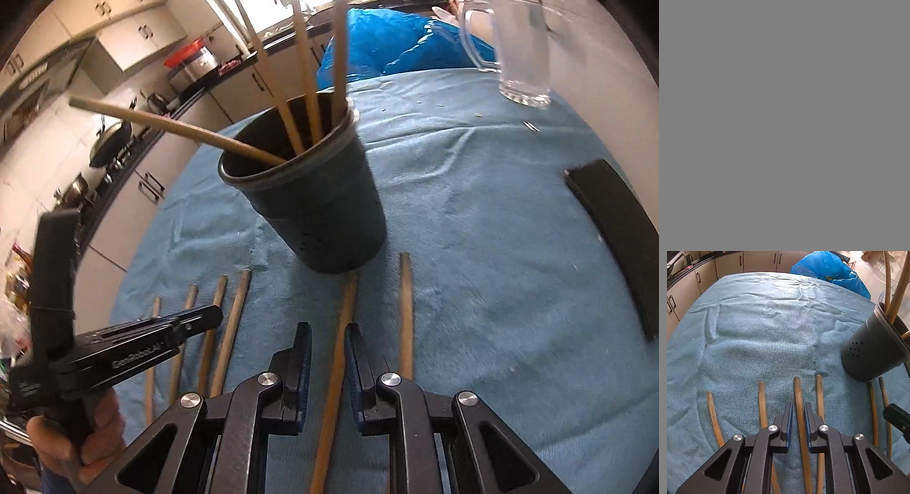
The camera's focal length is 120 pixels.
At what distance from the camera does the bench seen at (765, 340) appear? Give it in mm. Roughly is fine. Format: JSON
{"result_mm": 158}
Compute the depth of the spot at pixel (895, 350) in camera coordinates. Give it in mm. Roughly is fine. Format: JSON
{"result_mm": 77}
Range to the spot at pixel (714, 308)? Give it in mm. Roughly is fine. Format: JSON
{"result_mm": 178}
